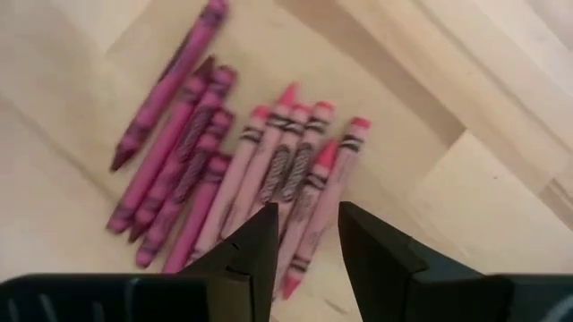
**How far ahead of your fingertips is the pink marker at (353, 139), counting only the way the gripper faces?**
approx. 34 millimeters

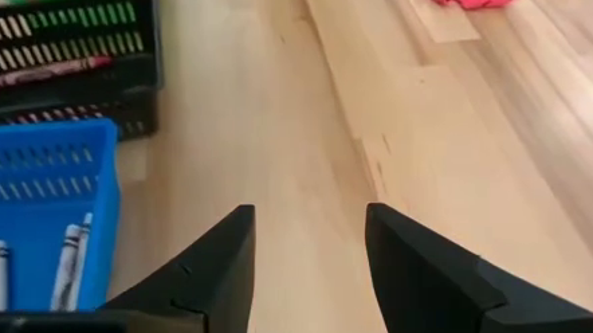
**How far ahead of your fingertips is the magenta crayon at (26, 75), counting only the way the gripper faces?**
approx. 222 millimeters

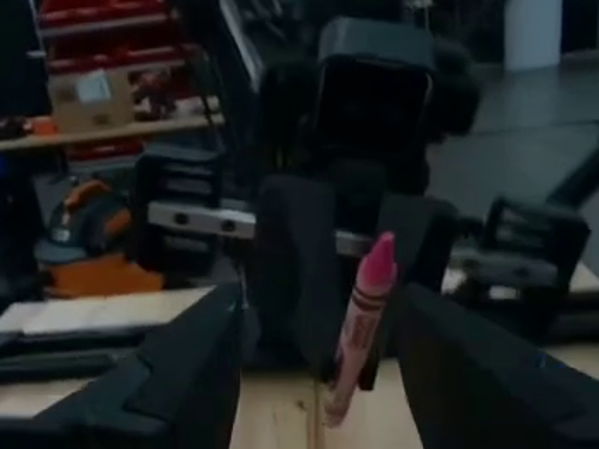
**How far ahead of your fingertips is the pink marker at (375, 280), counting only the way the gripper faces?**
approx. 28 millimeters

